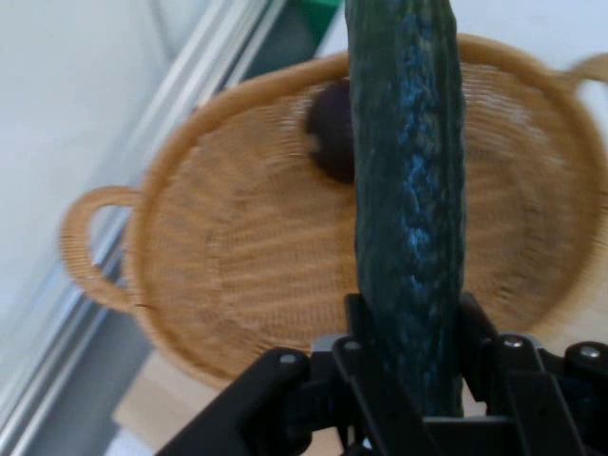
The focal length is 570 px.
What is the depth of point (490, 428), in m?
0.108
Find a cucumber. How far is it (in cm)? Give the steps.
Location: (406, 80)
Endpoints: (357, 209), (464, 205)
Size in pixels = sqrt((464 - 357)^2 + (209 - 205)^2) = 107 px
True size ≈ 3.0 cm
Depth = focal length * true size / size in pixels = 570 * 3.0 / 107 = 16.0 cm
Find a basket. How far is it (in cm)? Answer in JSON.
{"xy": [239, 251], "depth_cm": 50.2}
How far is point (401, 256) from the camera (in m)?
0.160
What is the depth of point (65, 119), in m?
0.617
